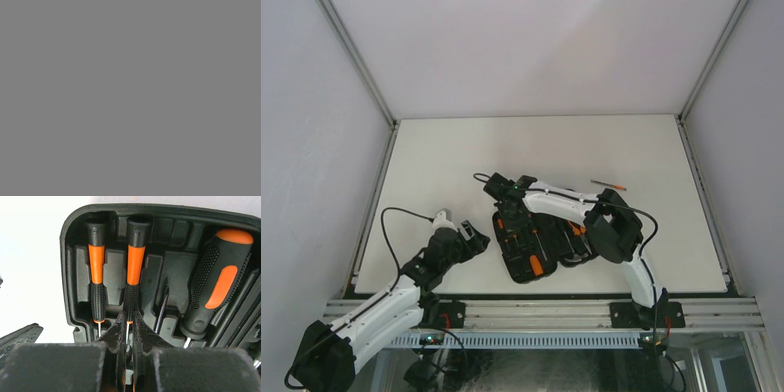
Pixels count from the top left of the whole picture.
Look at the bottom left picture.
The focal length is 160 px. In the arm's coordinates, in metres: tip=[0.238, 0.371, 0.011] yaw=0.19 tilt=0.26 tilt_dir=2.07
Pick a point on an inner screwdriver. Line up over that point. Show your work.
Inner screwdriver: at (134, 274)
Where the gripper would land: (129, 311)
Error right in the picture: about 0.003 m
Error up in the picture: about 0.038 m
Picture right, in the arm's axes = (cos(yaw), sin(yaw)) = (cos(0.19), sin(0.19)) = (0.982, 0.189)
Picture up, in the arm's axes = (-sin(yaw), cos(yaw)) = (-0.189, 0.982)
Move = error right * picture right + error up * picture up = 0.003 * (0.982, 0.189) + 0.038 * (-0.189, 0.982) = (-0.004, 0.038) m
Target = tip + move = (0.238, 0.371) + (-0.004, 0.038) = (0.234, 0.409) m
Distance to move = sqrt((-0.004)^2 + 0.038^2) = 0.038 m
Lined up already (within 0.02 m)? 0.038 >= 0.02, so no
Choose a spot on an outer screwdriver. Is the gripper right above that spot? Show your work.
Outer screwdriver: at (97, 281)
Where the gripper would land: (129, 311)
Error right in the picture: about -0.029 m
Error up in the picture: about 0.028 m
Picture right, in the arm's axes = (cos(yaw), sin(yaw)) = (cos(0.19), sin(0.19)) = (0.982, 0.189)
Picture up, in the arm's axes = (-sin(yaw), cos(yaw)) = (-0.189, 0.982)
Move = error right * picture right + error up * picture up = -0.029 * (0.982, 0.189) + 0.028 * (-0.189, 0.982) = (-0.034, 0.022) m
Target = tip + move = (0.238, 0.371) + (-0.034, 0.022) = (0.204, 0.393) m
Distance to move = sqrt((-0.034)^2 + 0.022^2) = 0.040 m
Lined up (within 0.02 m)? 0.040 >= 0.02, so no
